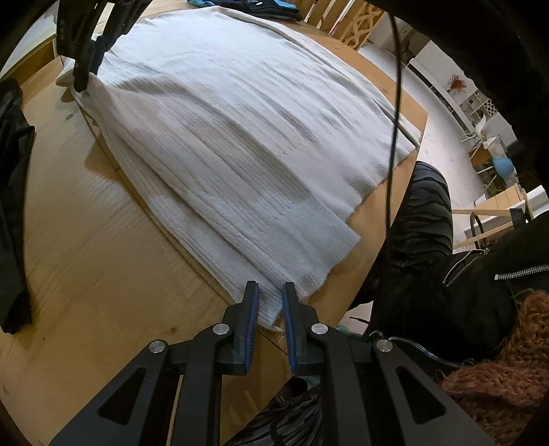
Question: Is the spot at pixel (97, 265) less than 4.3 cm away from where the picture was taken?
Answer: no

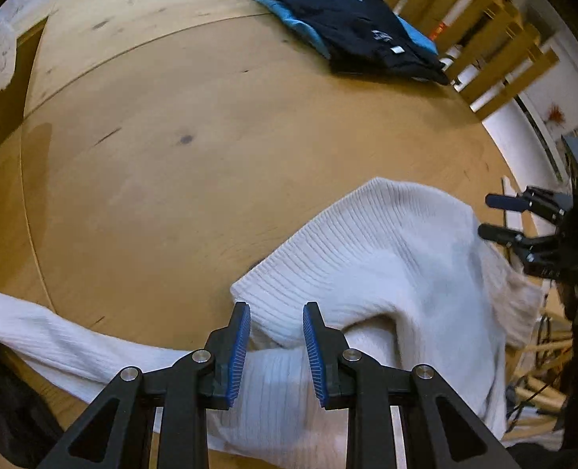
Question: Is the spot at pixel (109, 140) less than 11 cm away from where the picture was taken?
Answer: no

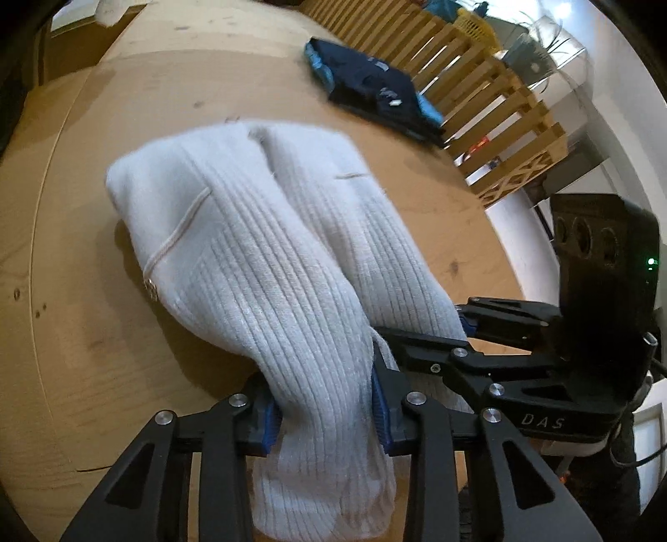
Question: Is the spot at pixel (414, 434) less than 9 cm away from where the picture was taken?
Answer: yes

